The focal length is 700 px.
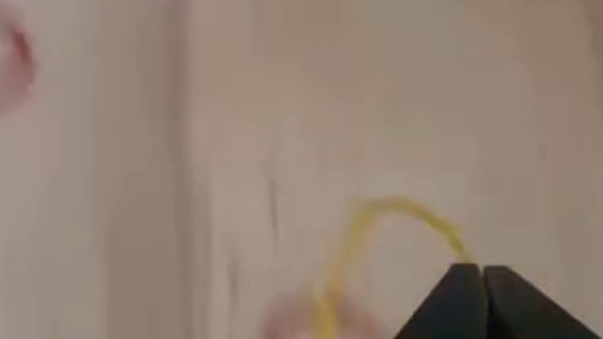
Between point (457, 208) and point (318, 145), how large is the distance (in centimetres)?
4.0

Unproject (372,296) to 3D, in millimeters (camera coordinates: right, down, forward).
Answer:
(18, 32, 175)

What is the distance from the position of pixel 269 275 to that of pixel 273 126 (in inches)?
1.58

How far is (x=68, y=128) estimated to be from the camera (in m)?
0.195

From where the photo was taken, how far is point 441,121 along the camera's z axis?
18.9 centimetres

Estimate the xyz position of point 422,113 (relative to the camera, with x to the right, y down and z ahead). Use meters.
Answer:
(0.034, -0.015, 0.190)

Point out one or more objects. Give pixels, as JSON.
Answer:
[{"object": "thin tan rubber band", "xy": [362, 229]}]

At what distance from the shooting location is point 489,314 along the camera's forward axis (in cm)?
8.4

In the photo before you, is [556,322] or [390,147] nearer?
[556,322]

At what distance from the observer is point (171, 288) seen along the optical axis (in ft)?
0.587

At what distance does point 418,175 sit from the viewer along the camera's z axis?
184 millimetres

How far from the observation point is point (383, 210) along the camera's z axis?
182mm

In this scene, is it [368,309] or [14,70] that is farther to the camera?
[14,70]

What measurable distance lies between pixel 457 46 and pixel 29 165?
117 mm

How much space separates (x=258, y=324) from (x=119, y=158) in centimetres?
5.7

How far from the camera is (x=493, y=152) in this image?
18.5 centimetres

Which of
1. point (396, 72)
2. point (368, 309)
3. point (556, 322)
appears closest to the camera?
point (556, 322)

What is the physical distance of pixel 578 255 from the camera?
0.174 m
